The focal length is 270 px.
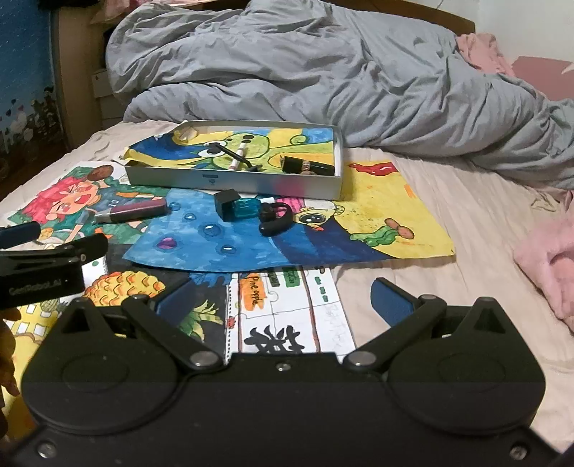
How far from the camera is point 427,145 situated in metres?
0.45

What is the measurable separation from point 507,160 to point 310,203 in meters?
0.45

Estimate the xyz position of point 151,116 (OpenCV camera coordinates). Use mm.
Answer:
(-400, -310, 673)

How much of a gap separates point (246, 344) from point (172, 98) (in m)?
0.68

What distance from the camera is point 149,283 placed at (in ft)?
0.77

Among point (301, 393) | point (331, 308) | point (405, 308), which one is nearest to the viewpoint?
point (301, 393)

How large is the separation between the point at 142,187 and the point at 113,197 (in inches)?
2.13

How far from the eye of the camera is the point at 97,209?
0.33 m

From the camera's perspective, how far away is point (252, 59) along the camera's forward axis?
0.55 meters

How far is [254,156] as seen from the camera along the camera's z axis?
475 millimetres

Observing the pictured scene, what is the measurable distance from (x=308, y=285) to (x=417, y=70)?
1.838 feet

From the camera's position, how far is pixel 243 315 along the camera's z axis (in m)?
0.21

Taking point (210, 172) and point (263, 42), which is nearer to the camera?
point (210, 172)

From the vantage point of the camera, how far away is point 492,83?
379mm

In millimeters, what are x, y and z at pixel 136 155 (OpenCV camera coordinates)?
(-265, -116, 407)

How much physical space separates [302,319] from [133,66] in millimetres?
830

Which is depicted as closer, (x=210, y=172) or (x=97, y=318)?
(x=97, y=318)

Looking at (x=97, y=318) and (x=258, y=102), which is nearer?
(x=97, y=318)

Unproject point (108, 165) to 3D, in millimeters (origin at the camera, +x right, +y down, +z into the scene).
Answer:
(-370, -115, 457)

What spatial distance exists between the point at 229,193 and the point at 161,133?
0.41 meters

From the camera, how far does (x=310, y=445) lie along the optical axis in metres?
0.03

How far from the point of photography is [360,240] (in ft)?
0.96

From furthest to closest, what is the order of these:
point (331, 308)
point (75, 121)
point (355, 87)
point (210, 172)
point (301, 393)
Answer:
point (75, 121)
point (355, 87)
point (210, 172)
point (331, 308)
point (301, 393)
